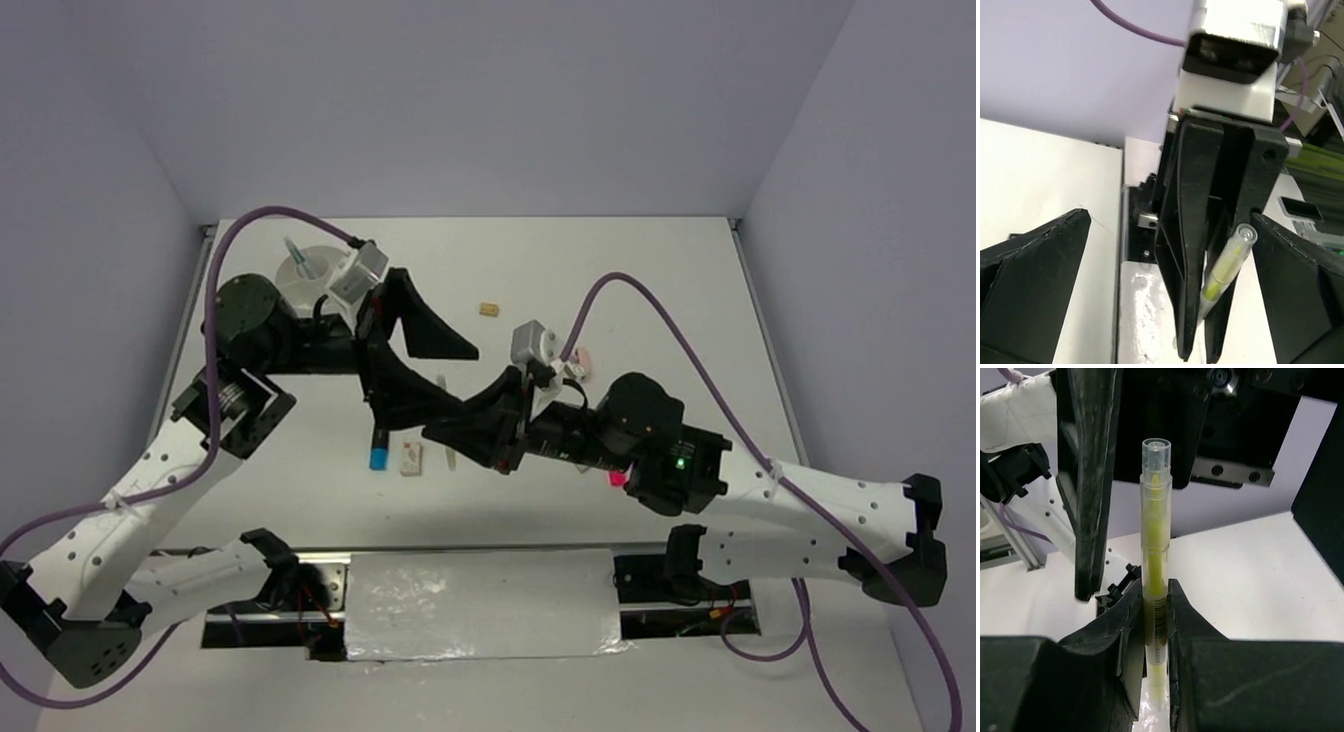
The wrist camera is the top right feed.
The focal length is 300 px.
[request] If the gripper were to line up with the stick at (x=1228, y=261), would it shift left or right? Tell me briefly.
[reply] Right, as far as I can tell.
